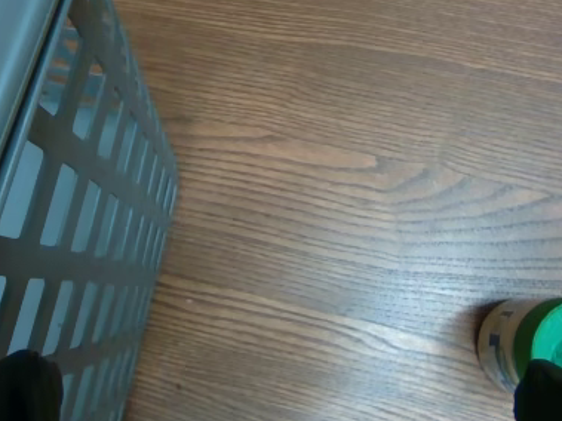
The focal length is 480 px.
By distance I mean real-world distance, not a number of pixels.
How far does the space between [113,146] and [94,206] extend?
0.026 metres

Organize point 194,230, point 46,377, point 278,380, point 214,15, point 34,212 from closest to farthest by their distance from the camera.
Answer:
point 46,377 < point 34,212 < point 278,380 < point 194,230 < point 214,15

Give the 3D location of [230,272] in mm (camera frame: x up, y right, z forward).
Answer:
(-45, -37, 357)

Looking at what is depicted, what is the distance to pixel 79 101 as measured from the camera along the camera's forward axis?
15.5cm

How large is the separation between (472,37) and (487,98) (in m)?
0.053

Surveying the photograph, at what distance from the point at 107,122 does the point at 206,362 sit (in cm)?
21.0

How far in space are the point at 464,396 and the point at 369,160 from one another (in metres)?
0.182

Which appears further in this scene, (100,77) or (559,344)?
(559,344)

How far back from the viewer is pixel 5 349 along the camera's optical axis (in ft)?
0.435

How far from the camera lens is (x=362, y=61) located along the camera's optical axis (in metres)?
0.385

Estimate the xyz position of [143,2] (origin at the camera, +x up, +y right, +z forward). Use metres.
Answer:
(0.175, -0.116, 0.404)

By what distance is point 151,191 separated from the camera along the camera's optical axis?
0.270 m

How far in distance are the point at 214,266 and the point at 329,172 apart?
112mm

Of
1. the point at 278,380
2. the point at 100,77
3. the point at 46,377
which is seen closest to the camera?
the point at 46,377

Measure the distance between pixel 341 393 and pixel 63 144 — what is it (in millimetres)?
266

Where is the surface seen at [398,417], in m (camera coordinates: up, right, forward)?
(-0.144, 0.081, 0.333)

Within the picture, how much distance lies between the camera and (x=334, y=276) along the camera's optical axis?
0.353 meters

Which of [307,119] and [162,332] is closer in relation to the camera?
[162,332]

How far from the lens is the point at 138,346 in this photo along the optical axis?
1.026ft

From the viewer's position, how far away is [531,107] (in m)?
0.372

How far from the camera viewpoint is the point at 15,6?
9.2cm

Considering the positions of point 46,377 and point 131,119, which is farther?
point 131,119

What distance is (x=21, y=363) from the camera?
88 mm
